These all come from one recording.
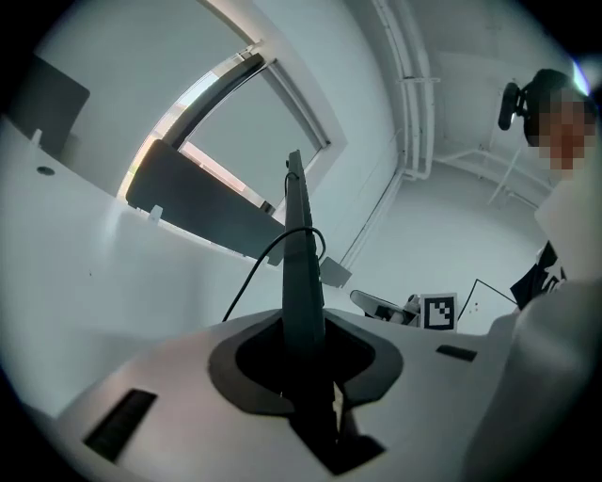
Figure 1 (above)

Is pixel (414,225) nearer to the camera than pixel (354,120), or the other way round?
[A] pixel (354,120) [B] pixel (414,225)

A

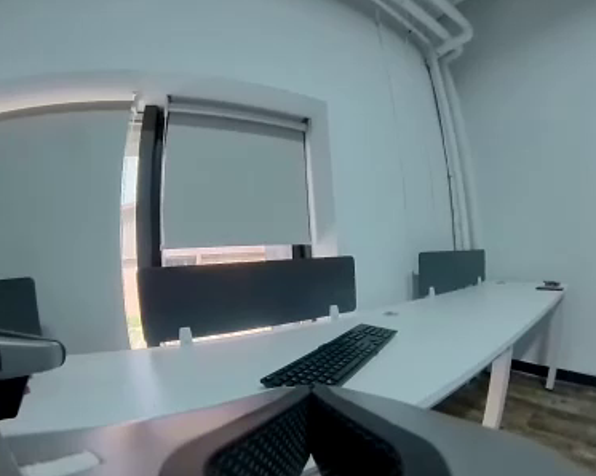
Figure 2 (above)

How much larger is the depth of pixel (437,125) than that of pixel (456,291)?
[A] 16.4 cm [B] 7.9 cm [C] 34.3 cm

C

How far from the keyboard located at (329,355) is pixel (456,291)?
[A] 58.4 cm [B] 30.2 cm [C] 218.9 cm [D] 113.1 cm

D

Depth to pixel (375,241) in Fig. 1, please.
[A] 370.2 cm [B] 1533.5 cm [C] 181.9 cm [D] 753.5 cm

C

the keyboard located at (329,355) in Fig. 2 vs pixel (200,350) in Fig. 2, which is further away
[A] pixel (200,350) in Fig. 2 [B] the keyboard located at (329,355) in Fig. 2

A

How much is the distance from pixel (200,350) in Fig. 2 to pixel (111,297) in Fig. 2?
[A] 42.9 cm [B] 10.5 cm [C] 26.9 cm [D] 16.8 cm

A

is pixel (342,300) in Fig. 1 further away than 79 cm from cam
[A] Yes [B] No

A

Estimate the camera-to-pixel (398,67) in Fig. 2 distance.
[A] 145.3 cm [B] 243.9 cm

A

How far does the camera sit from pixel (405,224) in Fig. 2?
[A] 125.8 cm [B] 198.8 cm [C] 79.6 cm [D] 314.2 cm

A

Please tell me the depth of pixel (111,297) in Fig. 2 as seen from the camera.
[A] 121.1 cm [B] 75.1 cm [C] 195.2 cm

B

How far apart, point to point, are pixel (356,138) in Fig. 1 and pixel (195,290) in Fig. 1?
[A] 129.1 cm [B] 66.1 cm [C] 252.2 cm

A

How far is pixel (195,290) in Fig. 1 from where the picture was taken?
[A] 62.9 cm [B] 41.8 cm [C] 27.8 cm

C

